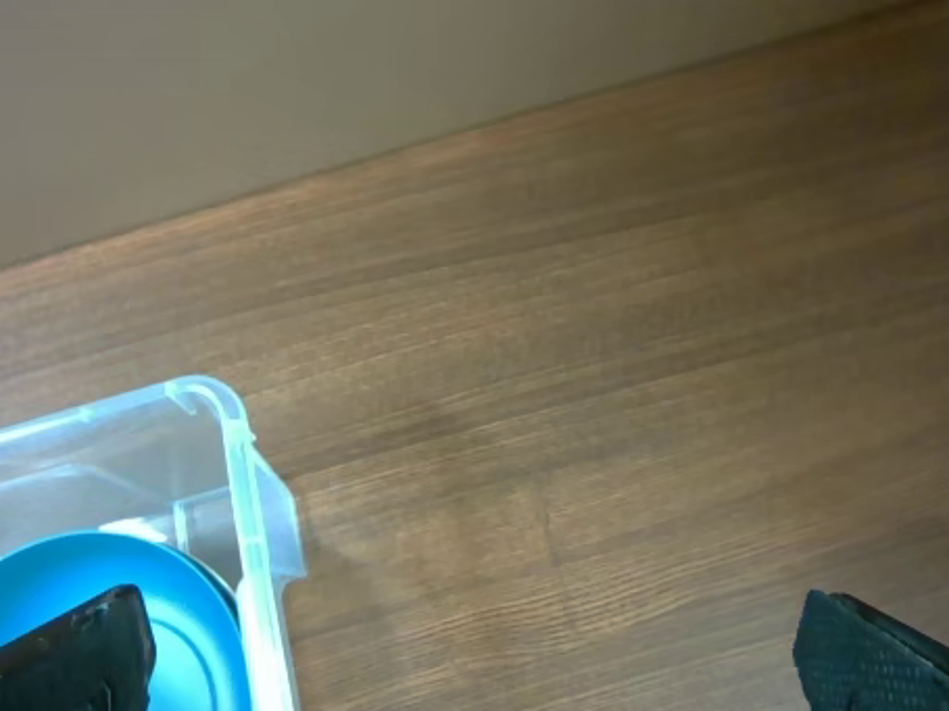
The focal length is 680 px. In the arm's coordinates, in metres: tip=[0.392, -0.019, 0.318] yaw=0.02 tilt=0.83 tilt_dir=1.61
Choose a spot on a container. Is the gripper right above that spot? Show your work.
Container: pixel (136, 466)
Going straight down, the gripper lands at: (501, 648)
Offset right in the image ≈ -0.199 m
Offset up in the image ≈ 0.090 m
Image right, in the arm's axes = (cos(yaw), sin(yaw)) = (cos(0.02), sin(0.02)) = (1.000, 0.020)
Image up, in the arm's axes = (-sin(yaw), cos(yaw)) = (-0.020, 1.000)
Move = offset right × image right + offset up × image up = -0.199 × (1.000, 0.020) + 0.090 × (-0.020, 1.000) = (-0.201, 0.086) m
New position = tip + move = (0.392, -0.019) + (-0.201, 0.086) = (0.191, 0.067) m
Length of the move = √((-0.201)² + 0.086²) = 0.219 m
Lined up (within 0.02 m)? 0.219 ≥ 0.02, so no
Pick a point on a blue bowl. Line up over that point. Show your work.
Blue bowl: pixel (59, 572)
Going straight down, the gripper lands at: (501, 648)
Offset right in the image ≈ -0.244 m
Offset up in the image ≈ 0.035 m
Image right, in the arm's axes = (cos(yaw), sin(yaw)) = (cos(0.02), sin(0.02)) = (1.000, 0.020)
Image up, in the arm's axes = (-sin(yaw), cos(yaw)) = (-0.020, 1.000)
Move = offset right × image right + offset up × image up = -0.244 × (1.000, 0.020) + 0.035 × (-0.020, 1.000) = (-0.245, 0.030) m
New position = tip + move = (0.392, -0.019) + (-0.245, 0.030) = (0.147, 0.011) m
Length of the move = √((-0.245)² + 0.030²) = 0.247 m
Lined up to begin with (within 0.02 m)? 0.247 ≥ 0.02, so no
